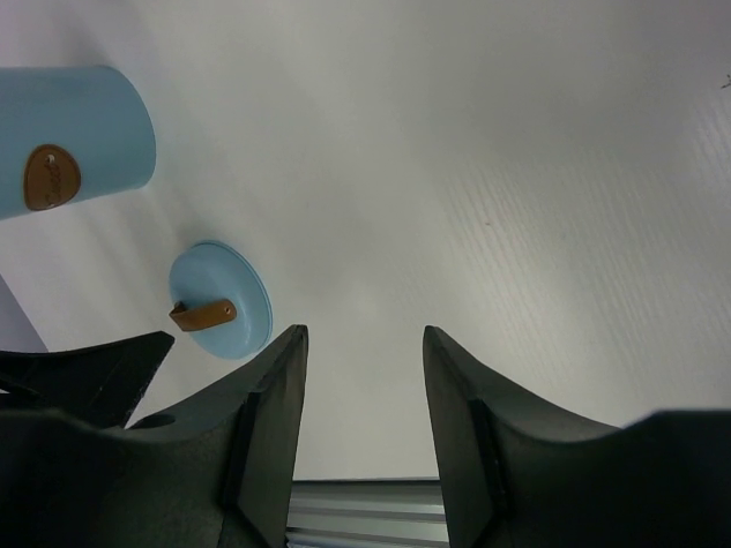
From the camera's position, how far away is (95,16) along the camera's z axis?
1.191ft

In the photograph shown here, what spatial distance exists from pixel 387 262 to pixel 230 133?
0.152 m

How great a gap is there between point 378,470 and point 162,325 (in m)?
0.276

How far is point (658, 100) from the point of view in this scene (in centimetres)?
19.2

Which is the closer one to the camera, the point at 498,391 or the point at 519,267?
the point at 498,391

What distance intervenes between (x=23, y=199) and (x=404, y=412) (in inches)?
12.37

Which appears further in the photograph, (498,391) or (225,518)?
(498,391)

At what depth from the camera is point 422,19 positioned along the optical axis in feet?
0.761

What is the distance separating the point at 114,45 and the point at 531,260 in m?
0.361

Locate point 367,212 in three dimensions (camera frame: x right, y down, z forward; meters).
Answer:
(0.002, -0.039, 0.294)

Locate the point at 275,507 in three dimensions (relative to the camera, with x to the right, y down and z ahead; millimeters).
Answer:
(-20, 53, 101)

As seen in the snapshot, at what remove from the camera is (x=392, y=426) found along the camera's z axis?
35.5cm

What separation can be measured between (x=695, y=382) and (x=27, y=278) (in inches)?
30.51

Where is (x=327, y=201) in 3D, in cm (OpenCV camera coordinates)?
(-2.6, -4.9, 30.7)

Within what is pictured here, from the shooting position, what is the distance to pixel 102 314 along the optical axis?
1.818 feet

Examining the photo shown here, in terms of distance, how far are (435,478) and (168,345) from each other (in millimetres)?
229

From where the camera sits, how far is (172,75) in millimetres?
342

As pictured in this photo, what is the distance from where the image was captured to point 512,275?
0.843 feet

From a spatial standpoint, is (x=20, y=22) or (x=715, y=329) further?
(x=20, y=22)

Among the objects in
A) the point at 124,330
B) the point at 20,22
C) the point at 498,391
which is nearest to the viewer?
the point at 498,391

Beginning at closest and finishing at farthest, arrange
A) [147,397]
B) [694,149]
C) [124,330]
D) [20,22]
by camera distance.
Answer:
[694,149] → [20,22] → [124,330] → [147,397]

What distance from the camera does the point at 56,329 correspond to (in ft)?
2.150

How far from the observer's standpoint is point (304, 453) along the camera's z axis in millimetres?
434
